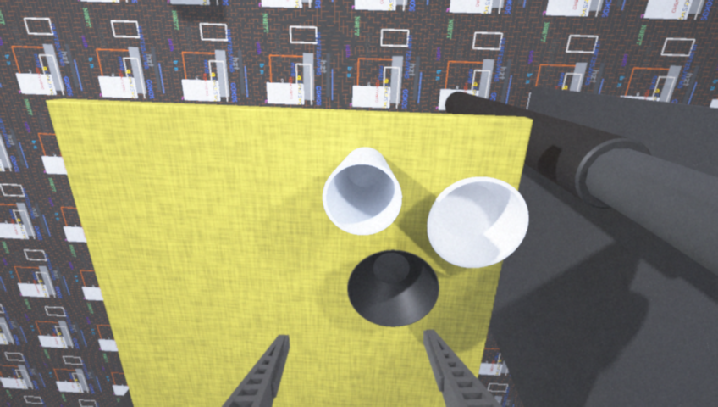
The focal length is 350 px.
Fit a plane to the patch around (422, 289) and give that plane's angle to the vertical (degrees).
About 32 degrees.
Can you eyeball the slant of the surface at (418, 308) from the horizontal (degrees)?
About 60 degrees.
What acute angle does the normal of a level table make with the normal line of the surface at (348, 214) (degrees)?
About 84 degrees.
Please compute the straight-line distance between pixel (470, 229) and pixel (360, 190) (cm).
About 16 cm.
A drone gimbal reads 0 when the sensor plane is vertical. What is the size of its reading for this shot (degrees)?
About 68 degrees.
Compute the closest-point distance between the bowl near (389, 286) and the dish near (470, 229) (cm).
About 2 cm.
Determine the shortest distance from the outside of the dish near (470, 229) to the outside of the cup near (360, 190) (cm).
About 6 cm.
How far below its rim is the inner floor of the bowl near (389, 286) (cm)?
About 5 cm.
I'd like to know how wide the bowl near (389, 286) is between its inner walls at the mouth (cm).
About 12 cm.
